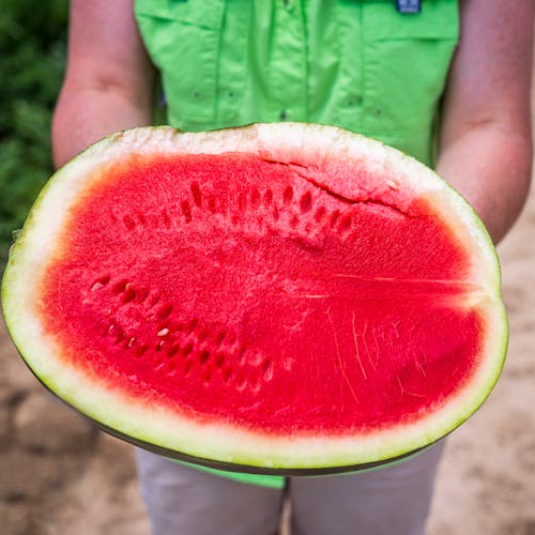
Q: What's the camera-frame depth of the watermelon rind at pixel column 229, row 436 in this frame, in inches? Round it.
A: 31 inches.
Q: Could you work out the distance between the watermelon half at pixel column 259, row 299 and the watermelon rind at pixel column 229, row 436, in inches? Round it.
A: 4 inches.
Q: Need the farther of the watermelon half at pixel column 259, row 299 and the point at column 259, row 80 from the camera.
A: The point at column 259, row 80.
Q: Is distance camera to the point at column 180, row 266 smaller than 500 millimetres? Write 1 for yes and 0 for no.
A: 0
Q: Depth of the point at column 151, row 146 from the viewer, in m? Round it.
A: 0.88 metres.
